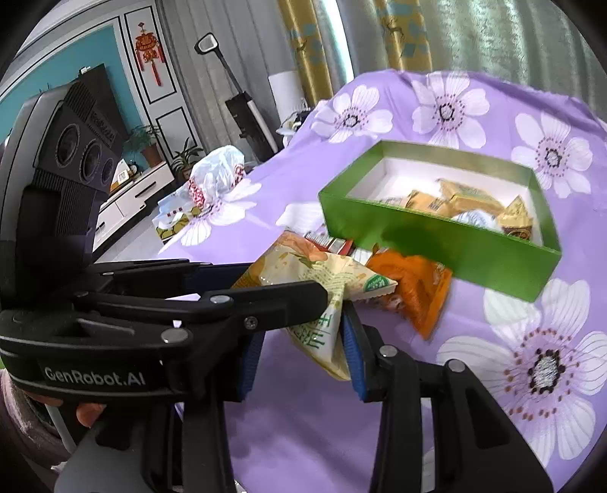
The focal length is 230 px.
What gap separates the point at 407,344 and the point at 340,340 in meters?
0.107

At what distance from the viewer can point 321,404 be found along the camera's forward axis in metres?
0.148

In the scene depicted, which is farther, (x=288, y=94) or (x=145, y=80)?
(x=145, y=80)

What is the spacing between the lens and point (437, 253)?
7.98 inches

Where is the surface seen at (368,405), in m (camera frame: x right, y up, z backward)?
(0.047, -0.117, -0.139)

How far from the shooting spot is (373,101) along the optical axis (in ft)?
1.816

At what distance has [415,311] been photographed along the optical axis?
0.164m

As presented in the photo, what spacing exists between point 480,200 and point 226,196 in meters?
0.465

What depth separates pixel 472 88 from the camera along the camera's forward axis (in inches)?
13.79

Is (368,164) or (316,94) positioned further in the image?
(316,94)

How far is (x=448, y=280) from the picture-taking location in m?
0.186

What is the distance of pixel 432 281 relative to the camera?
17.7cm

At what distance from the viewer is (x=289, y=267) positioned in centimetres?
11.6

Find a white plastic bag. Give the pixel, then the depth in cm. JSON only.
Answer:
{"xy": [216, 174], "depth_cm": 78.0}

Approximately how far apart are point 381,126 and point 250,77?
1.200m

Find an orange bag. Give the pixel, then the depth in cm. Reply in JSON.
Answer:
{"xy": [414, 288], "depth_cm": 16.8}

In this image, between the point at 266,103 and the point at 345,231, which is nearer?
the point at 345,231

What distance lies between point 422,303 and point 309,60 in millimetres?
1299

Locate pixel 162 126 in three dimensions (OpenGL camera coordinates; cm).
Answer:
(-139.7, 119.3, -174.7)
